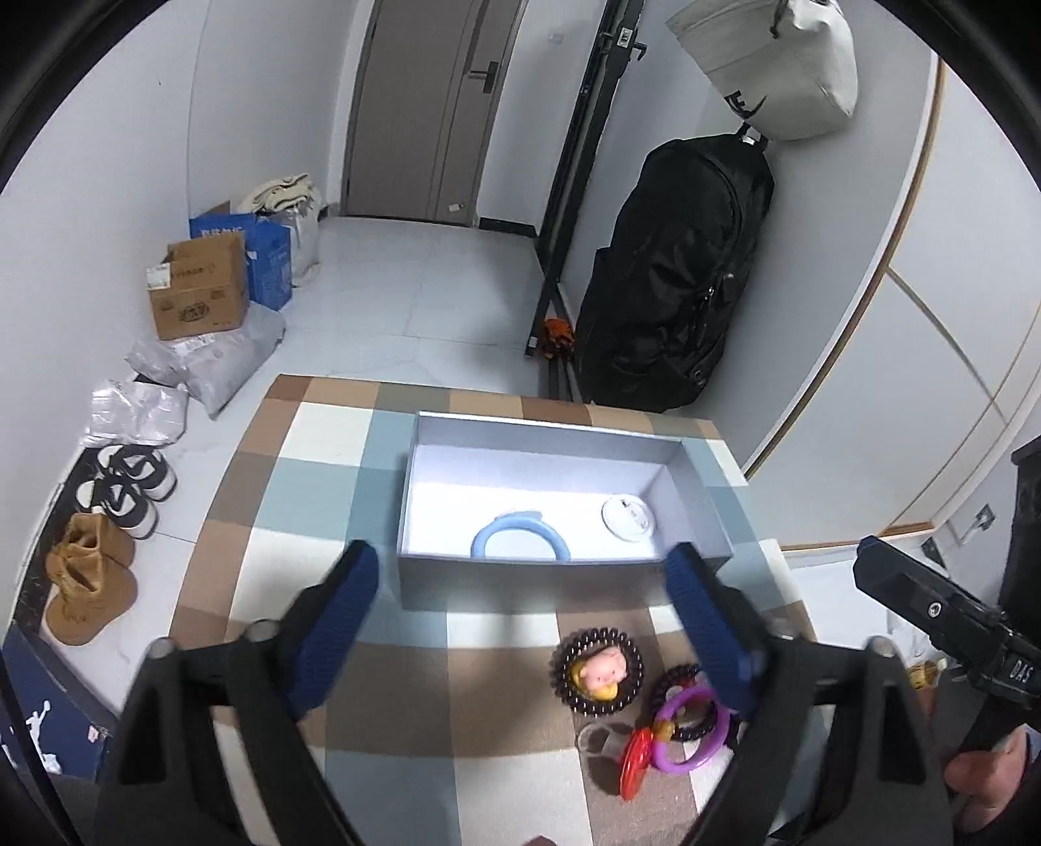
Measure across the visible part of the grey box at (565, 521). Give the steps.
True span ~ 11.2 cm
Edges: (562, 611), (569, 425)
Span in the image = sqrt((569 - 562)**2 + (611 - 425)**2) = 186 px
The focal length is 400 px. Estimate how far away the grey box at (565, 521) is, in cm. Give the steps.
Distance = focal length * true span / span in the image = 400 * 11.2 / 186 = 24.1 cm
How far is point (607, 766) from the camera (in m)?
0.154
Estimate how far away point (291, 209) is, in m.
0.996
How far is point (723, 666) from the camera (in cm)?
6.7
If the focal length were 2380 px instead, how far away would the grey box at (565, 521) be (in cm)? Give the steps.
Distance = focal length * true span / span in the image = 2380 * 11.2 / 186 = 143.3 cm
